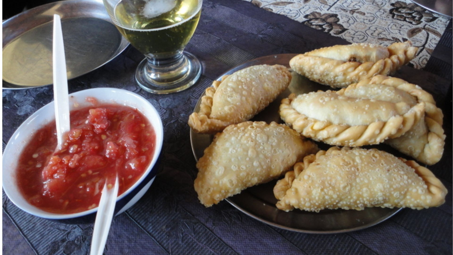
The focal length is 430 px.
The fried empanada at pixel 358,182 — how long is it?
Somewhere around 14 cm.

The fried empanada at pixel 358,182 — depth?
37 cm or so.

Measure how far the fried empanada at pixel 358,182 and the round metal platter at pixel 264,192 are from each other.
8 cm

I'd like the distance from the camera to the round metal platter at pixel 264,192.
Its depth is about 39 cm.

